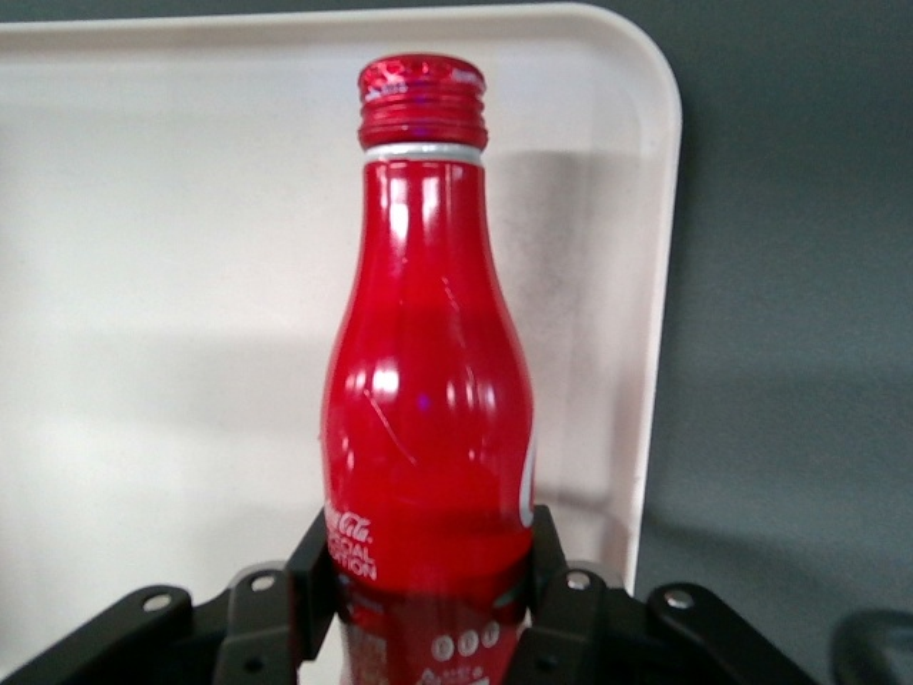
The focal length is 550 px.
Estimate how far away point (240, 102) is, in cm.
19.3
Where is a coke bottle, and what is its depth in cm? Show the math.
Pixel: (425, 424)
Edges: (330, 369), (525, 369)
Size in the image = 525 − 330 = 195 px
Physical size ≈ 4.2 cm
Distance = focal length × physical size ÷ size in the image = 550 × 4.2 ÷ 195 = 11.8 cm
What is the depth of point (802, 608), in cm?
16.5
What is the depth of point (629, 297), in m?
0.17
